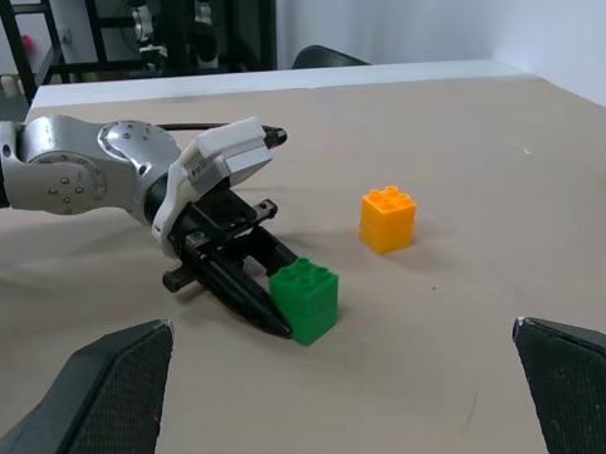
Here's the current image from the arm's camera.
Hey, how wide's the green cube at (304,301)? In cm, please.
Roughly 3.9 centimeters
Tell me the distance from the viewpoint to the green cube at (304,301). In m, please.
Roughly 0.290 meters
